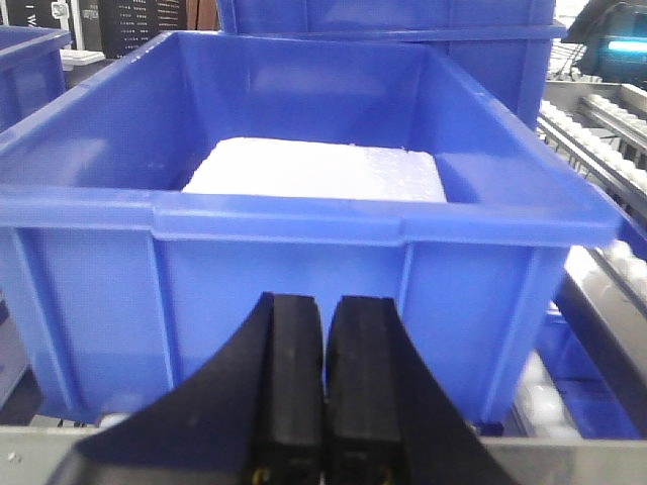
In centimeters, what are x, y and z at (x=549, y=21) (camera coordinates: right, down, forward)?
(31.0, -26.0, 65.7)

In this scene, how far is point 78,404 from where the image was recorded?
33.1 cm

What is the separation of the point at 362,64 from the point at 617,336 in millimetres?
437

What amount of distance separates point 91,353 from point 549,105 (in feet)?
3.321

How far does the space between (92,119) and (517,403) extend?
38.5 centimetres

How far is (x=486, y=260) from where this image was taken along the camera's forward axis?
279 millimetres

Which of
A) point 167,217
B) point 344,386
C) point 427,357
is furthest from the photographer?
point 427,357

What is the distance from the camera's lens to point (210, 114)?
2.291ft

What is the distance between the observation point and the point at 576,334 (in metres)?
0.451

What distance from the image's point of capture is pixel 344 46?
2.142ft

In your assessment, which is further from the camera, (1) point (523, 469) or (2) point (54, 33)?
(2) point (54, 33)

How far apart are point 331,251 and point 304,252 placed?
0.56 inches

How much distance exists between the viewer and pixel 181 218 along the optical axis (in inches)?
9.53

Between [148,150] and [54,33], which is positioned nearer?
[148,150]

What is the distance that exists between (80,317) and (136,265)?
56 millimetres

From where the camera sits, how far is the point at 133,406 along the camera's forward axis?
338 mm

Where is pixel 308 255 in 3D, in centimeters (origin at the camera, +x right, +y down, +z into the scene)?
(-0.2, 1.9, 27.2)

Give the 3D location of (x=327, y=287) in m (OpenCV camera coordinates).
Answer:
(0.009, 0.038, 0.285)

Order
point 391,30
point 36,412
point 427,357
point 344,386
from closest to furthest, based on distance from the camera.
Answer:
1. point 344,386
2. point 427,357
3. point 36,412
4. point 391,30

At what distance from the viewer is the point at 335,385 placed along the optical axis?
0.087 meters

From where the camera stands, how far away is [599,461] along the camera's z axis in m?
0.292

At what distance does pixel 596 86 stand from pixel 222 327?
3.709 feet
